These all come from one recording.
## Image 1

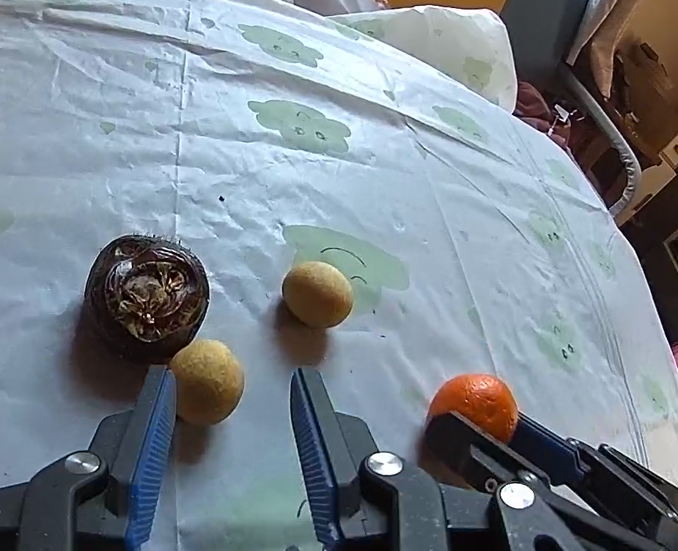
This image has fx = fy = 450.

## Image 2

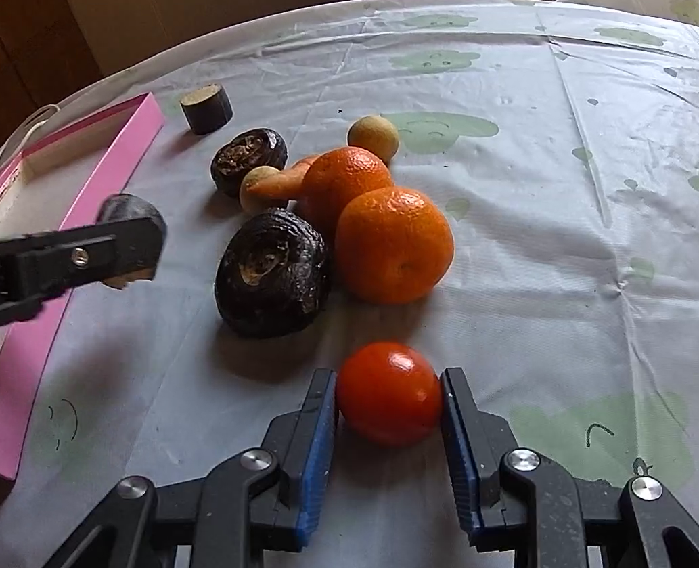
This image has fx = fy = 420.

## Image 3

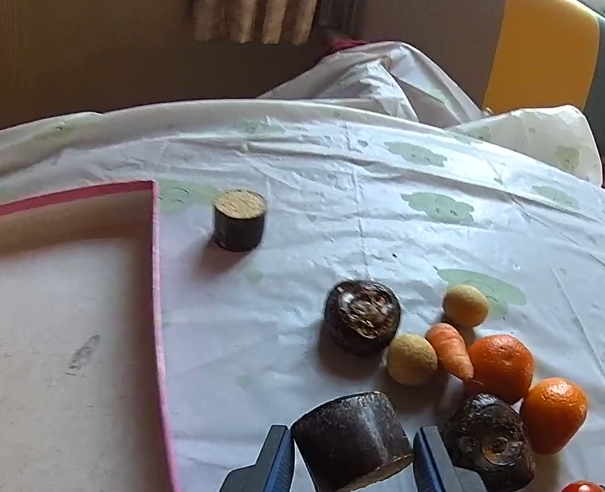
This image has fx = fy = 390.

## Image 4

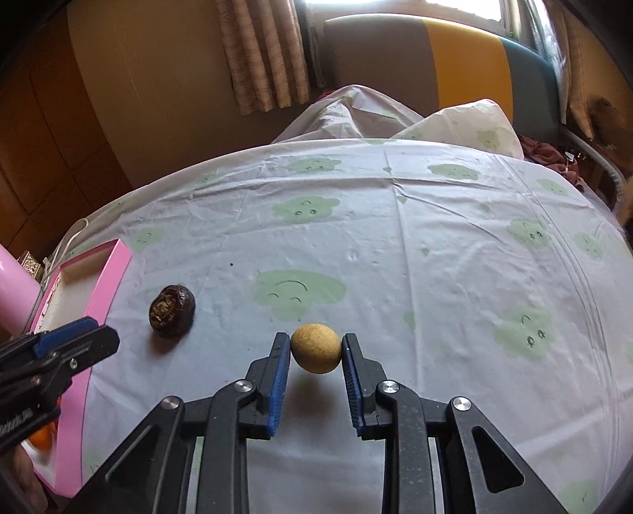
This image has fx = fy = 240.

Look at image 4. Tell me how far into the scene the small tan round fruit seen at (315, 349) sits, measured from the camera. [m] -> ~0.107 metres
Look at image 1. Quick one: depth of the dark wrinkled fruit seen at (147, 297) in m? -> ~0.130 metres
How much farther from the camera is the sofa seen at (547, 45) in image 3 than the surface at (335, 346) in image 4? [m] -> 0.782 metres
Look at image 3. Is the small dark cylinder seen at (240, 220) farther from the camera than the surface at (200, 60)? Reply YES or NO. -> NO
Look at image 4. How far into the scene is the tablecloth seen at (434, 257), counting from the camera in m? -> ~0.175 metres
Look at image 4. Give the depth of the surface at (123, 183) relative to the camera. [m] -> ~1.239 metres
